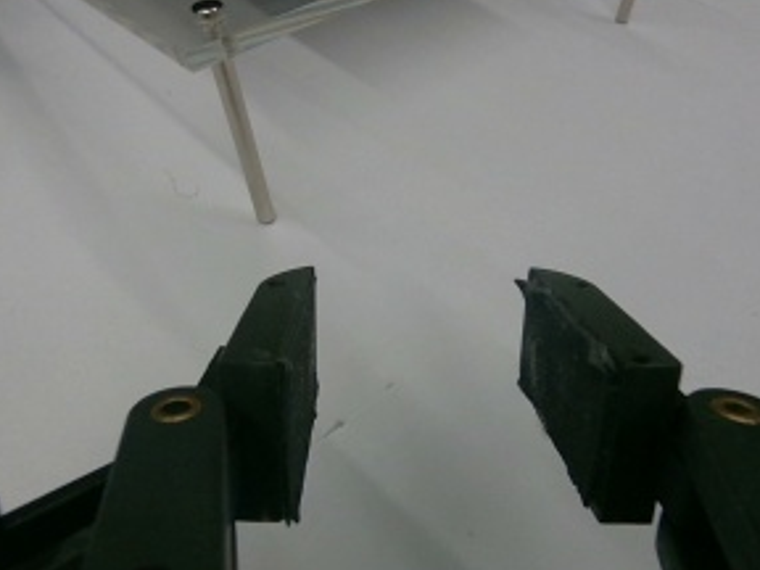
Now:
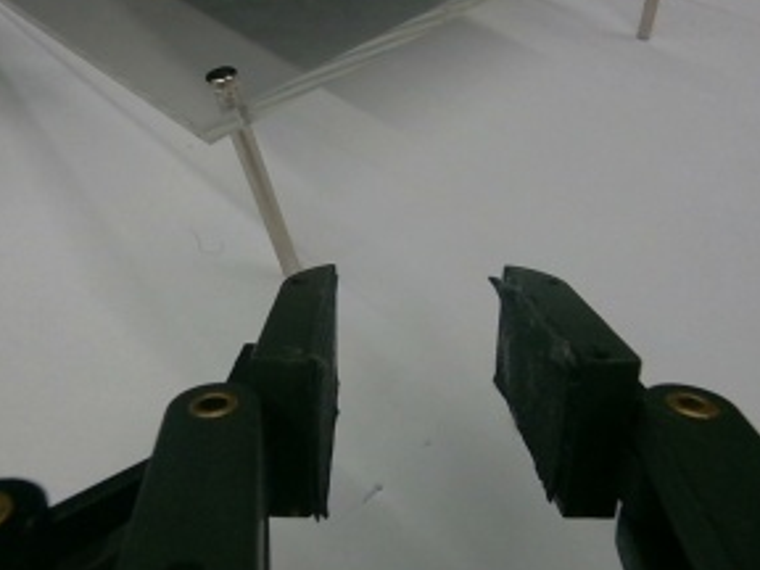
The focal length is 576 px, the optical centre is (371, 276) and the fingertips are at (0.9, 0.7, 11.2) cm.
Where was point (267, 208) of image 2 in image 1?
[245, 150]
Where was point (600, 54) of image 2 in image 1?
[579, 34]
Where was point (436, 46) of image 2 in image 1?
[414, 10]
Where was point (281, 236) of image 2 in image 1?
[258, 181]
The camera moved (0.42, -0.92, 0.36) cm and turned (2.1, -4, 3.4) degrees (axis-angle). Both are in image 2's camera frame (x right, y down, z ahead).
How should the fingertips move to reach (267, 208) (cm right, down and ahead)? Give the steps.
Same point in image 1: (245, 150)
Lens distortion: small
Corrected for the turn = (245, 150) rotated by (-2.1, 4, -3.4) degrees = (281, 180)
Shift in y = 180 - 208 = -28 px
Pixels from centre = 180 - 276 = -96 px
Depth = (focal length · move down - pixels from centre · move ahead) / shift = (576 · (-0.92) - (-96) · 0.36) / (-28) = (-529.92 - (-34.56)) / (-28) = -495.36 / (-28) = 17.7 cm
Right of the camera = (x - centre x) · depth / focal length = (267 - 371) · 17.7 / 576 = -3.2 cm
Down from the camera = (y - centre y) · depth / focal length = (208 - 276) · 17.7 / 576 = -2.1 cm
Offset = (right, down, depth) - fingertips = (-3.2, -2.1, 17.7) - (0.9, 0.7, 11.2) = (-4.1, -2.8, 6.5) cm
Is that point where the fingertips would close? no
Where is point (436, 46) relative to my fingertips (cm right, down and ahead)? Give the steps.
Same point in image 1: (414, 10)
Lens distortion: small
Corrected for the turn = (414, 10) rotated by (-2.1, 4, -3.4) degrees = (439, 30)
Shift in y = 30 - 46 = -16 px
Pixels from centre = 30 - 276 = -246 px
Depth = (focal length · move down - pixels from centre · move ahead) / shift = (576 · (-0.92) - (-246) · 0.36) / (-16) = (-529.92 - (-88.56)) / (-16) = -441.36 / (-16) = 27.6 cm
Right of the camera = (x - centre x) · depth / focal length = (436 - 371) · 27.6 / 576 = 3.1 cm
Down from the camera = (y - centre y) · depth / focal length = (46 - 276) · 27.6 / 576 = -11.0 cm
Offset = (right, down, depth) - fingertips = (3.1, -11.0, 27.6) - (0.9, 0.7, 11.2) = (2.2, -11.7, 16.4) cm
Is that point where the fingertips would close? no
